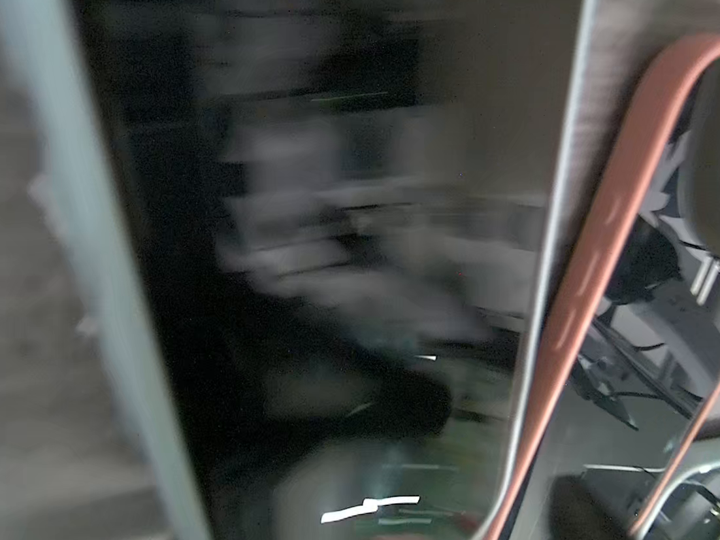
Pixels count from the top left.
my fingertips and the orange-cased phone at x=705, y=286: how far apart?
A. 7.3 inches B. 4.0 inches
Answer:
B
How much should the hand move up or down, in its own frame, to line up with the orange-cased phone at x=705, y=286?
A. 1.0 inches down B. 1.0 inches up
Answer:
B
